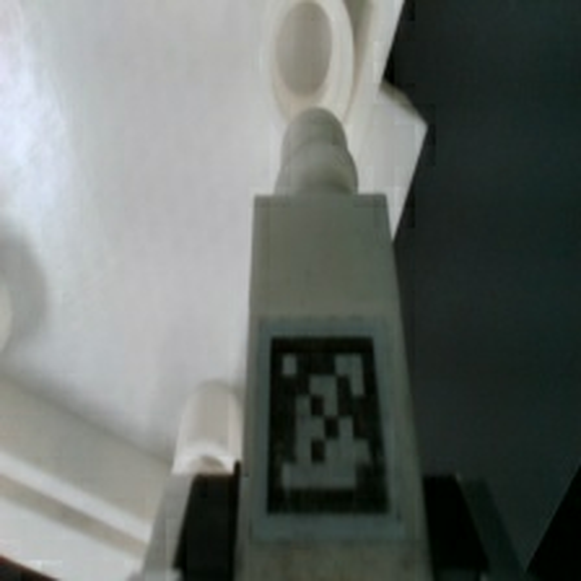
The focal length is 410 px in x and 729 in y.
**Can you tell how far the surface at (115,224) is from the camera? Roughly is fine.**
18 centimetres

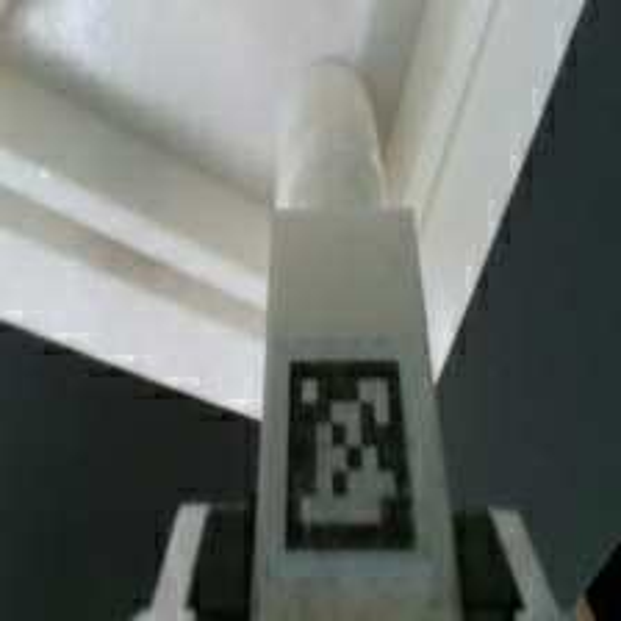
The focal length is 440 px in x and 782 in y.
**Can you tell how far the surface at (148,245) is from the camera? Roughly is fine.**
13 centimetres

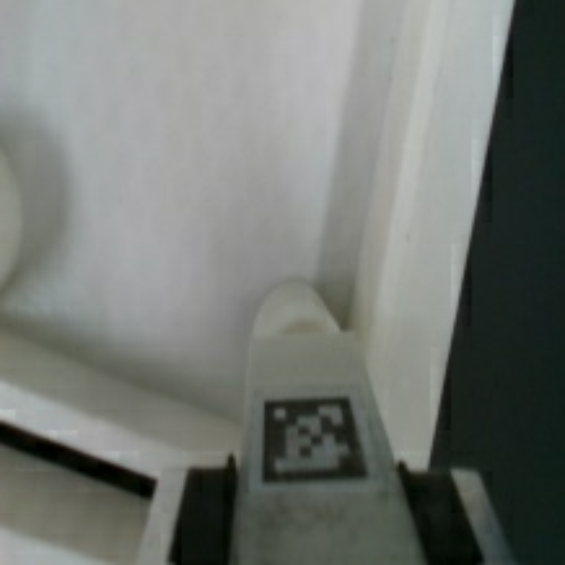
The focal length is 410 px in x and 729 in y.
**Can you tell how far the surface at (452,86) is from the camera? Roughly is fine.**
13 centimetres

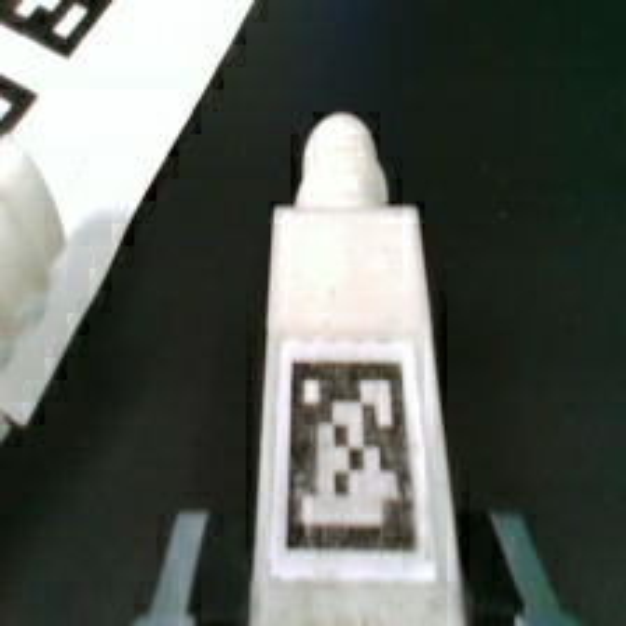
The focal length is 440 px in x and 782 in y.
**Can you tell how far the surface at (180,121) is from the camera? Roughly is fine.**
15 centimetres

